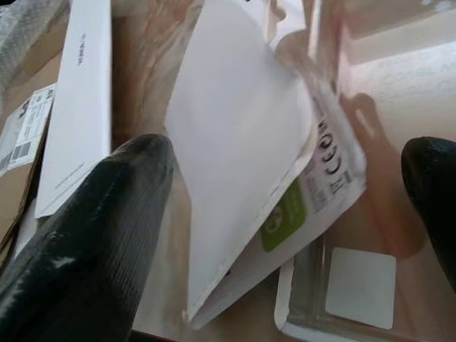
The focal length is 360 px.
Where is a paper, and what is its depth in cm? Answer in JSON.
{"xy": [360, 289], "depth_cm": 10.7}
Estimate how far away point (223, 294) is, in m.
0.11
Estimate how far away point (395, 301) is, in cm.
10.0
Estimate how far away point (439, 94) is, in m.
0.12
